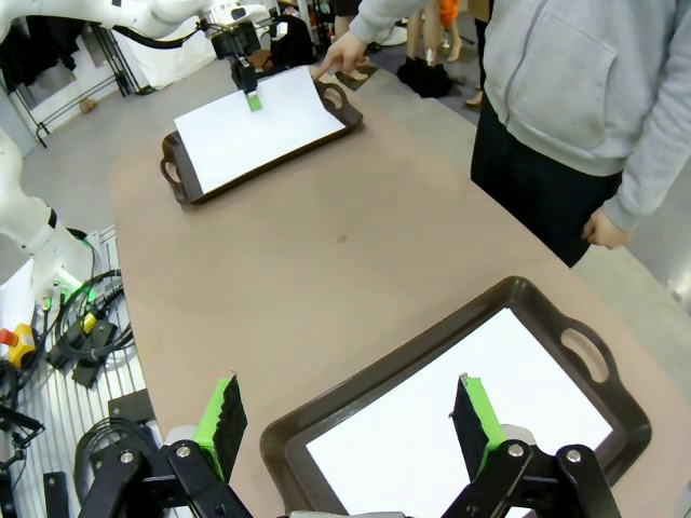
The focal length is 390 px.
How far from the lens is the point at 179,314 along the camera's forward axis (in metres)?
0.550

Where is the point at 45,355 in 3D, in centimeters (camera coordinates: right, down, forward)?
(-66.3, 18.8, 65.9)

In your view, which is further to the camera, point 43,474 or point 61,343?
point 61,343

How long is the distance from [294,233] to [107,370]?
0.483m

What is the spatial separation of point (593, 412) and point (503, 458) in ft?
1.324

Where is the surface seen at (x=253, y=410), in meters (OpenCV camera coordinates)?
(-0.116, 0.174, 0.452)

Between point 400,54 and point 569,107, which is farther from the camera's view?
point 400,54

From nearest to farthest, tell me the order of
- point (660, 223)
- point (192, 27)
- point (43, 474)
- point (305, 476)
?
point (305, 476)
point (43, 474)
point (660, 223)
point (192, 27)

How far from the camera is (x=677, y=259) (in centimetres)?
139.0

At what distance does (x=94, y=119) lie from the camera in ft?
10.051

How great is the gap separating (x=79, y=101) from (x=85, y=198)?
6.016 ft

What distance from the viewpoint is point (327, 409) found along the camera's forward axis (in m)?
0.428

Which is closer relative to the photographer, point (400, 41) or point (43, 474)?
point (43, 474)

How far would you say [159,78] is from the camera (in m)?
3.075

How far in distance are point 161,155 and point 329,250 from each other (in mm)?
529

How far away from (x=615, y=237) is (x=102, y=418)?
0.976 meters

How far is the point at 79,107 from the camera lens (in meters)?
3.206

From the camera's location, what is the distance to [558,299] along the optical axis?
18.67 inches

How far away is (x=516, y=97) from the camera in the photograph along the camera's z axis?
551mm

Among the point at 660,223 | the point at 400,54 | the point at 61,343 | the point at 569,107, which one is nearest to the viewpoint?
the point at 569,107

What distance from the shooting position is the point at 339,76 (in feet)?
8.239

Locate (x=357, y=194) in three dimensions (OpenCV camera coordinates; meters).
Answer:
(0.018, -0.125, 0.636)

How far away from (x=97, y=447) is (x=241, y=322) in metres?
0.412
